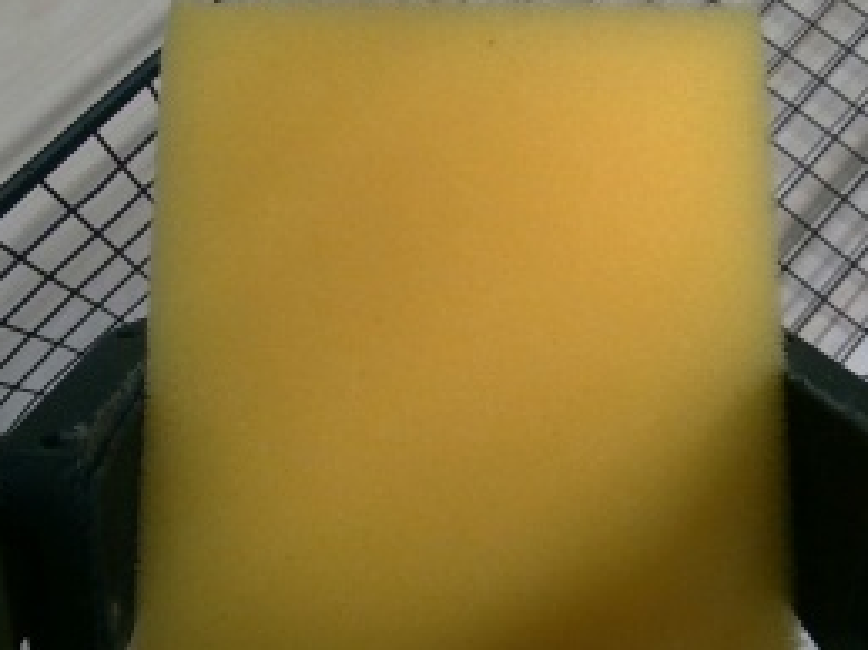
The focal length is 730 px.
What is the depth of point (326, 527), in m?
0.072
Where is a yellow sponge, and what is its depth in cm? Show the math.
Pixel: (464, 467)
Edges: (152, 356), (779, 356)
Size in the image = 779 − 152 = 627 px
True size ≈ 6.5 cm
Distance from the camera = focal length × true size / size in the image = 730 × 6.5 / 627 = 7.6 cm
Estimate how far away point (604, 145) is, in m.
0.076
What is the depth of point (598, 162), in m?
0.076
